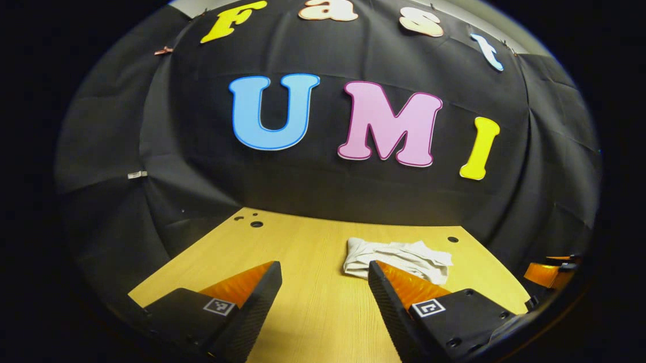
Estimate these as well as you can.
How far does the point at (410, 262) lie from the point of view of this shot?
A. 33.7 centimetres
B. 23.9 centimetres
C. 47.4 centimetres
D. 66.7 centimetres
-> C
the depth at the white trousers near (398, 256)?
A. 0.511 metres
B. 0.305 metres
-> A
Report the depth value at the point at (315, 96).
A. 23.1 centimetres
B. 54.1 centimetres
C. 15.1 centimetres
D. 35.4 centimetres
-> B
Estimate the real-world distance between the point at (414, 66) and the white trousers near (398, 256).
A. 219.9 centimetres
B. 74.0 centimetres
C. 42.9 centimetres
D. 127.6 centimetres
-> B
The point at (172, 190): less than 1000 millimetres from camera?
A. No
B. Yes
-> B
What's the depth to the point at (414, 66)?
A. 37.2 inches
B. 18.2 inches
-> B
